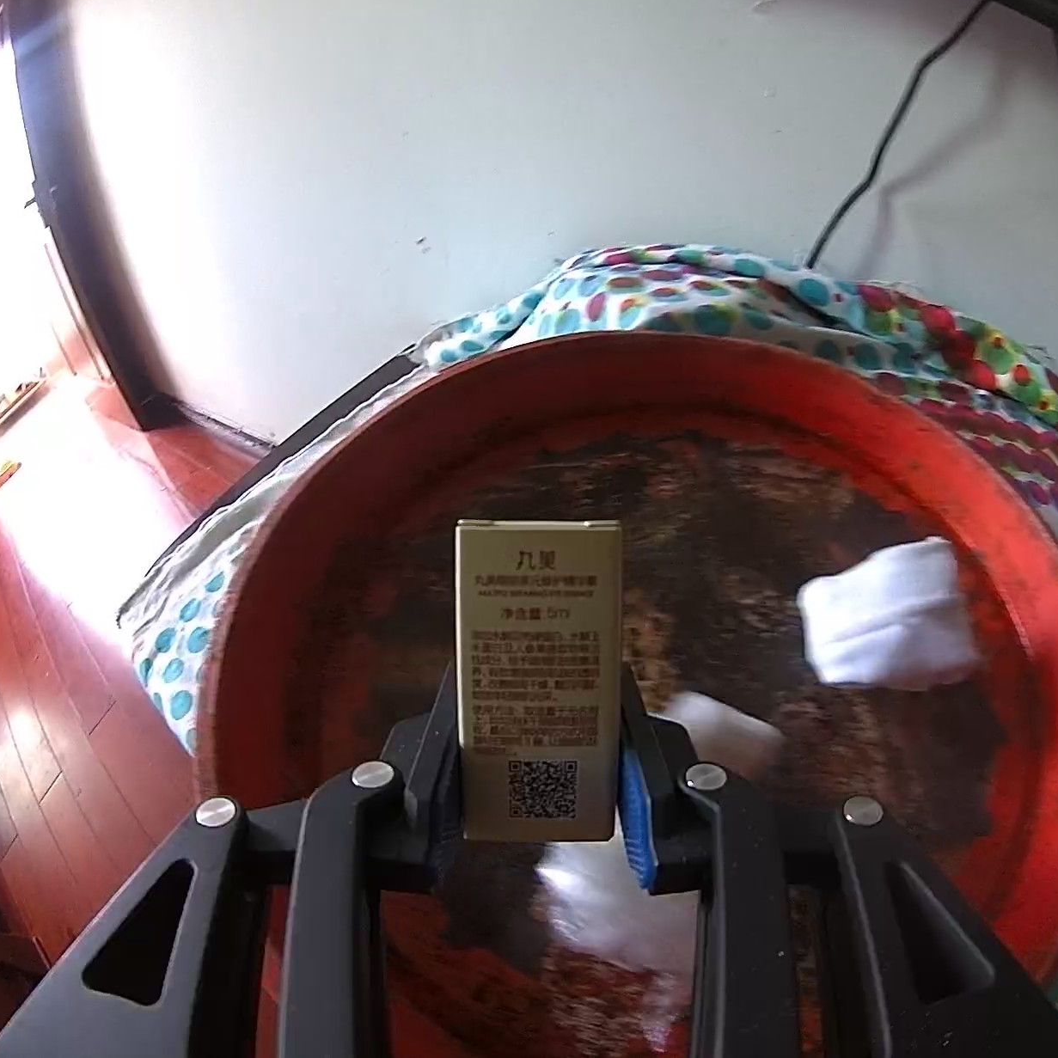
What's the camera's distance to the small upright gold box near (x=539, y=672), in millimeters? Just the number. 87
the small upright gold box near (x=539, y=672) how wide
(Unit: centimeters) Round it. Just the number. 3
